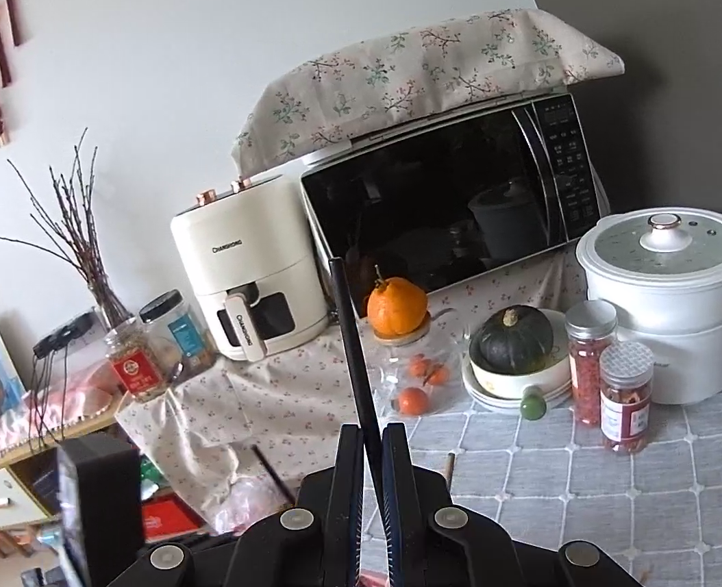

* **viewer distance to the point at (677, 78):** 46.8 centimeters
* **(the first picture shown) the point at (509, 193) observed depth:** 60.9 centimeters
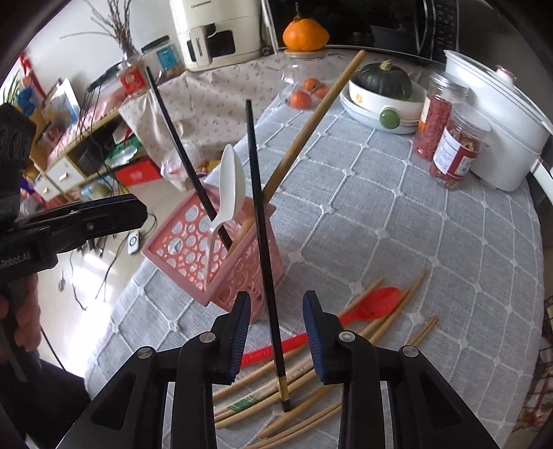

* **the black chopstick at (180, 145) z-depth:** 14.9 centimeters
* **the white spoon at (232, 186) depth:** 12.5 centimeters
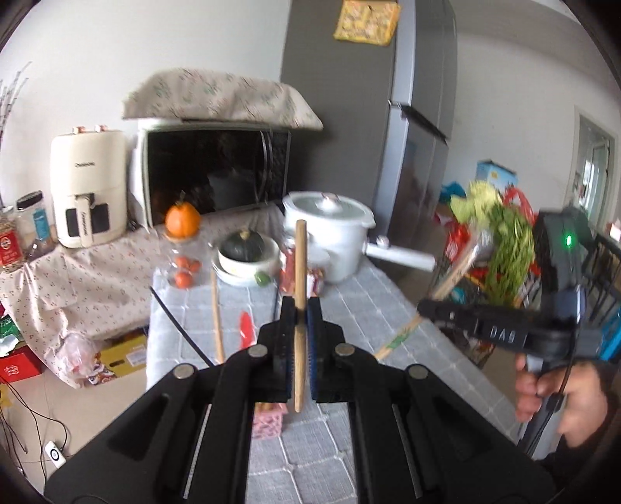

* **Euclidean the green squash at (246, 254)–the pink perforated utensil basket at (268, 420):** 37.8 centimeters
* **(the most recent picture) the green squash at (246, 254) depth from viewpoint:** 53.9 centimeters
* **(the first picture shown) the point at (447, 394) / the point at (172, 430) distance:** 52.7 centimeters
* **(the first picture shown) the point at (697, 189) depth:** 53.0 centimeters
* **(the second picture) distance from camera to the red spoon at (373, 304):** 17.5 centimeters
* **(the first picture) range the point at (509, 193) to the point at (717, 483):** 49.3 centimeters
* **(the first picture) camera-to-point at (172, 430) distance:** 73.5 centimeters
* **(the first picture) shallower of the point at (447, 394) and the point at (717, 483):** the point at (717, 483)
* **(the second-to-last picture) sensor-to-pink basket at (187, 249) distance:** 17.4 centimeters
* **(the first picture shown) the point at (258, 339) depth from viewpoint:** 65.6 centimeters
